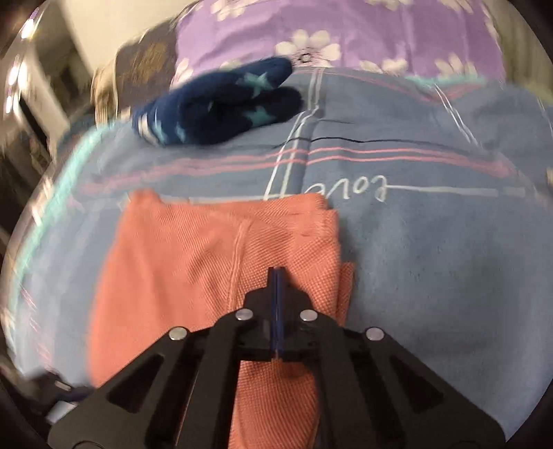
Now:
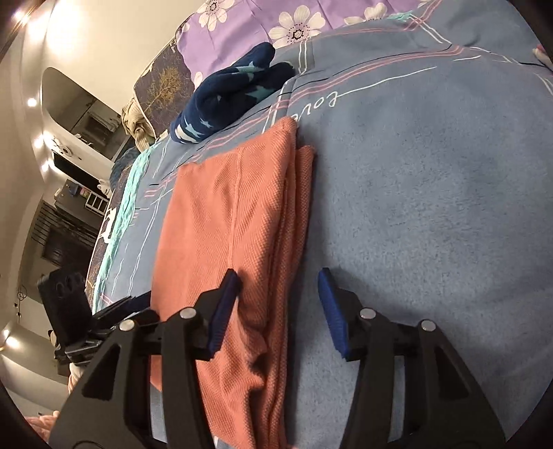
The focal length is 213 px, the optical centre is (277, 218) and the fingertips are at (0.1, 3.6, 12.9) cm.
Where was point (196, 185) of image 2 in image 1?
[157, 241]
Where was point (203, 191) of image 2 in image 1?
[169, 260]
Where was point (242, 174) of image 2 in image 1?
[243, 266]
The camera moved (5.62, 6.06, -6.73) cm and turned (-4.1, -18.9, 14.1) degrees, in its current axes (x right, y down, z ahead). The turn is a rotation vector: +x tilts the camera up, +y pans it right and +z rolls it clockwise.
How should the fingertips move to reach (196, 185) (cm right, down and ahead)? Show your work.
Same point in image 1: (157, 241)
Lens distortion: too large to triangulate
Estimated depth ~ 23.0 cm
Right of the camera ~ -9.4 cm
Down from the camera ~ -3.8 cm
Offset = (right, down, depth) - fingertips = (-9.4, -3.8, 23.0) - (0.1, 3.6, 12.9) = (-9.5, -7.4, 10.1) cm
Would closing now pinch that exact spot? no
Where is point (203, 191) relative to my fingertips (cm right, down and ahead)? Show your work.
Same point in image 1: (169, 260)
Lens distortion: too large to triangulate
Estimated depth ~ 21.6 cm
Right of the camera ~ -7.9 cm
Down from the camera ~ -2.9 cm
Offset = (right, down, depth) - fingertips = (-7.9, -2.9, 21.6) - (0.1, 3.6, 12.9) = (-8.0, -6.5, 8.7) cm
Would closing now pinch that exact spot? no
